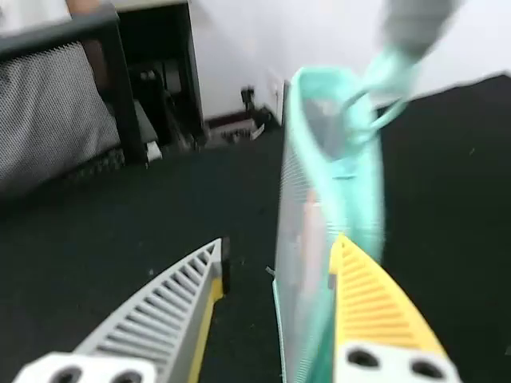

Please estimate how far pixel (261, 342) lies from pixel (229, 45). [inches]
57.7 inches
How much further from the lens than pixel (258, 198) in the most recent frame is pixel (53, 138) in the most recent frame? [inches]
3.8 inches
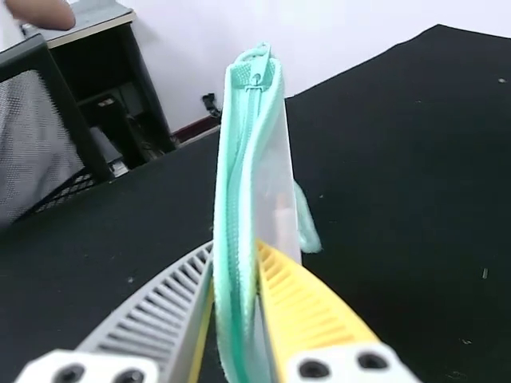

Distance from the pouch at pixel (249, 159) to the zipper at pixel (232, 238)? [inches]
1.2 inches
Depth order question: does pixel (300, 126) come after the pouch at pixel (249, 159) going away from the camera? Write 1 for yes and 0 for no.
1
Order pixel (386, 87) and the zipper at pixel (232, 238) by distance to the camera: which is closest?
The zipper at pixel (232, 238)
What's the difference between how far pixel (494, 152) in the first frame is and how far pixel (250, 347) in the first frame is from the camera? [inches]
8.1 inches
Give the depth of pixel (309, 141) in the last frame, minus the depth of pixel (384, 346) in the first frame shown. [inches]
16.4 inches
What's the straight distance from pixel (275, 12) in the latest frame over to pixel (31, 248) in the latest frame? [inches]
40.0 inches
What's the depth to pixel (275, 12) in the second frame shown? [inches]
45.4 inches
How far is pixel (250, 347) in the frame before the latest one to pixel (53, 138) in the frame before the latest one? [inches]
17.4 inches
